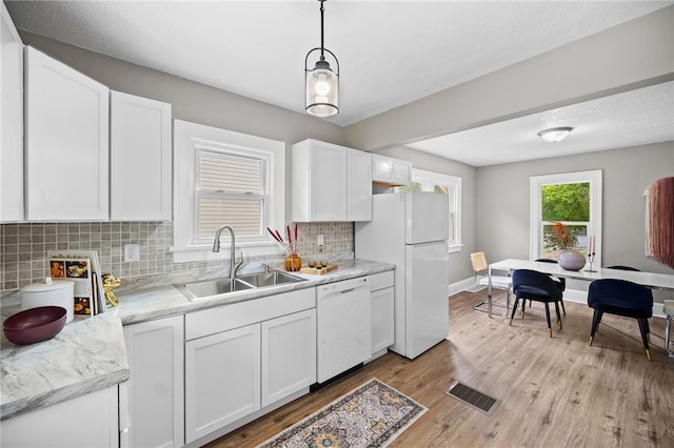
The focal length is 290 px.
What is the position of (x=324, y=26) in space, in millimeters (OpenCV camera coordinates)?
(-72, -1177, 1725)

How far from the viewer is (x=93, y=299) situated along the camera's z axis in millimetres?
1529

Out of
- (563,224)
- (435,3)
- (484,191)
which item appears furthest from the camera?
(484,191)

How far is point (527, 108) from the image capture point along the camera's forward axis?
81.2 inches

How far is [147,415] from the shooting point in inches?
62.6

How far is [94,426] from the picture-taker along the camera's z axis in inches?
37.5

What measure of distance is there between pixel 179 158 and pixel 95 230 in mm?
742

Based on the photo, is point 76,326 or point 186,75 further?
point 186,75

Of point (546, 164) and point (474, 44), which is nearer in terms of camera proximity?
point (474, 44)

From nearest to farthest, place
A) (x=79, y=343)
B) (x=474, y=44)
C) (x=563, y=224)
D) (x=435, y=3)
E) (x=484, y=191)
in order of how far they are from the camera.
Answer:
(x=79, y=343)
(x=435, y=3)
(x=474, y=44)
(x=563, y=224)
(x=484, y=191)

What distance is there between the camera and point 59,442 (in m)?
0.89

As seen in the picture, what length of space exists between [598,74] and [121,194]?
9.82ft

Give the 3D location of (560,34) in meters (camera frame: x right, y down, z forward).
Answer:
(1.38, -1.17, 1.78)

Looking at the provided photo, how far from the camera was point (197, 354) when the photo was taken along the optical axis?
1732mm

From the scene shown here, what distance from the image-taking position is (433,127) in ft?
8.59

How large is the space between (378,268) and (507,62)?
1.94 metres

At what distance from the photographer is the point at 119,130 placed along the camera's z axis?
1724mm

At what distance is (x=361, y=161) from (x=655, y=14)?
219 cm

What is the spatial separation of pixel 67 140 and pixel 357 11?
1.64m

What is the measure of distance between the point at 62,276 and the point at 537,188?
640 cm

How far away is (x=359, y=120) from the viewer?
3307 millimetres

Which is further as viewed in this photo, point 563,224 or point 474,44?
point 563,224

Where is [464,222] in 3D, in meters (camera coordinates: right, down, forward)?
(2.50, -0.03, 5.65)
